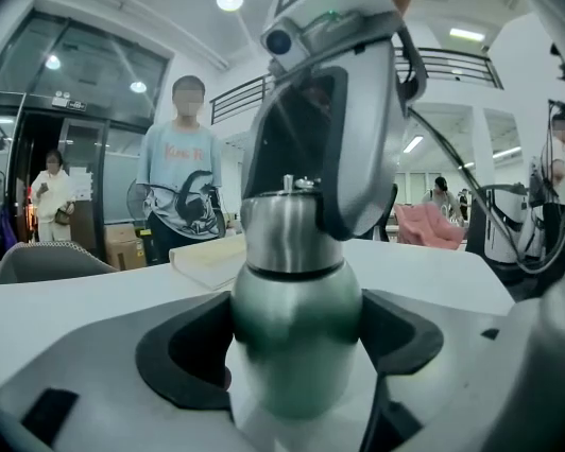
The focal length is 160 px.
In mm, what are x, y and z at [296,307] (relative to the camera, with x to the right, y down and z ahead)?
(6, 35, 64)

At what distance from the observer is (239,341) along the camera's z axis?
0.08 metres

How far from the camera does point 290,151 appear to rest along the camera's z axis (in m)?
0.11

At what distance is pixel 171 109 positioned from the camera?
2.35 metres

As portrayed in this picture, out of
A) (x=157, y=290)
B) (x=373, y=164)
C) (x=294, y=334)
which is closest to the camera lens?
(x=373, y=164)

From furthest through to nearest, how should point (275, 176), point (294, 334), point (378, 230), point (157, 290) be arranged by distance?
point (378, 230)
point (157, 290)
point (275, 176)
point (294, 334)

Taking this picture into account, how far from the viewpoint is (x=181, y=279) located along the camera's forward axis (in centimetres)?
26.0

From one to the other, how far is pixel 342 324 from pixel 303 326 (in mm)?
20

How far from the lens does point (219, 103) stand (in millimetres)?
3049

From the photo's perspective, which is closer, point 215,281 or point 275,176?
point 275,176

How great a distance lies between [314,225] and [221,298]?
68 millimetres

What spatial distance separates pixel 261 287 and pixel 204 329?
3.5cm

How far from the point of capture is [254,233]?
0.239 ft

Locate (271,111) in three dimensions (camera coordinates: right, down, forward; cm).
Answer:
(-0.8, -7.6, 9.3)

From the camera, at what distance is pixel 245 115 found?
8.977ft

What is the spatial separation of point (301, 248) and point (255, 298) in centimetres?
3.2

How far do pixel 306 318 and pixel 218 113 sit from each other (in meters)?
4.30

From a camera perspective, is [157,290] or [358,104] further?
[157,290]

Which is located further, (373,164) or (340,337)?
(340,337)

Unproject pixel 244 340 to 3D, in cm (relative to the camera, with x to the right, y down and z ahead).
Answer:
(-2.0, 6.0, 7.5)

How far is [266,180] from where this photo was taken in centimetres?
10.4

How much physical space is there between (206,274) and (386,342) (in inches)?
9.59

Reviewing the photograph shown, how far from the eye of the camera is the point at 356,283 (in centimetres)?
8.0
